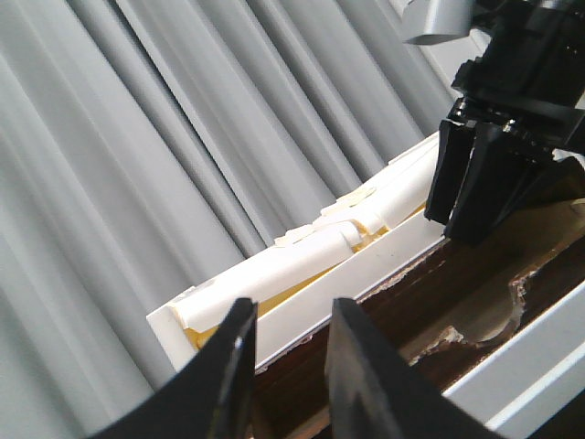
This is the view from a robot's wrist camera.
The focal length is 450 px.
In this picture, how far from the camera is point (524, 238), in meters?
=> Approximately 0.382 m
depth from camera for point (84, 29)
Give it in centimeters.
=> Approximately 85.4 cm
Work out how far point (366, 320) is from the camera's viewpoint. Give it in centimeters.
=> Approximately 10.0 cm
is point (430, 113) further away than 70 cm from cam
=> Yes
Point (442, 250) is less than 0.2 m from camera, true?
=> No
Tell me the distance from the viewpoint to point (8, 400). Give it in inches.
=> Approximately 27.8 in
